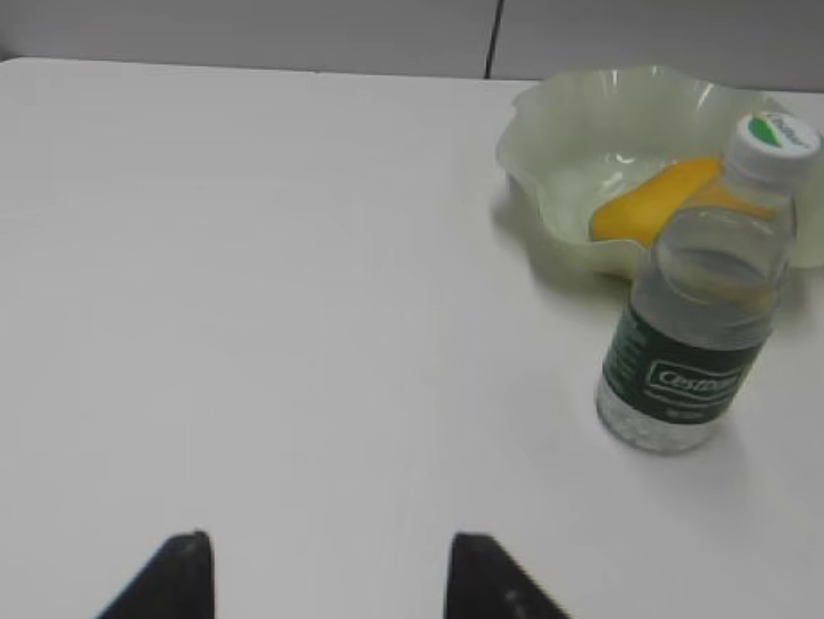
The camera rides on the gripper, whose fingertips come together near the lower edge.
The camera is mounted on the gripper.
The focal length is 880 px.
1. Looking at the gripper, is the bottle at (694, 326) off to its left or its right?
Right
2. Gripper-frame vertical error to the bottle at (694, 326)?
Down 5.1 cm
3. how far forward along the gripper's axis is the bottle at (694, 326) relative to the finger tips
26.5 cm
